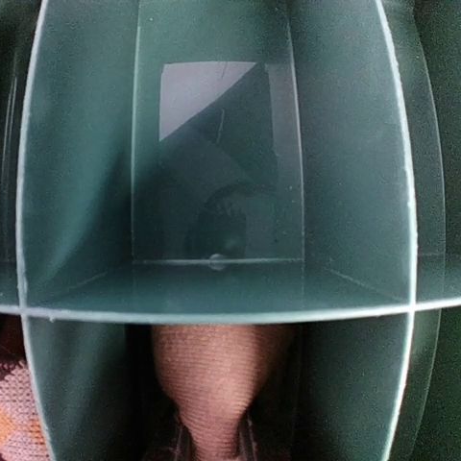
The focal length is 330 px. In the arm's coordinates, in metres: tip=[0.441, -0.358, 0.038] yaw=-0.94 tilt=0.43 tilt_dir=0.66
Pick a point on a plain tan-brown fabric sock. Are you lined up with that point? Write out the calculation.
Plain tan-brown fabric sock: at (207, 375)
Spot straight below the gripper: (214, 405)
Offset right in the picture ~ -0.001 m
Offset up in the picture ~ 0.021 m
Picture right, in the arm's axes = (cos(yaw), sin(yaw)) = (cos(-0.94), sin(-0.94)) = (0.590, -0.808)
Picture up, in the arm's axes = (-sin(yaw), cos(yaw)) = (0.808, 0.590)
Move = offset right * picture right + offset up * picture up = -0.001 * (0.590, -0.808) + 0.021 * (0.808, 0.590) = (0.016, 0.013) m
New position = tip + move = (0.441, -0.358) + (0.016, 0.013) = (0.457, -0.345) m
Length of the move = sqrt(0.016**2 + 0.013**2) = 0.021 m
Lined up (within 0.02 m)? 0.021 >= 0.02, so no
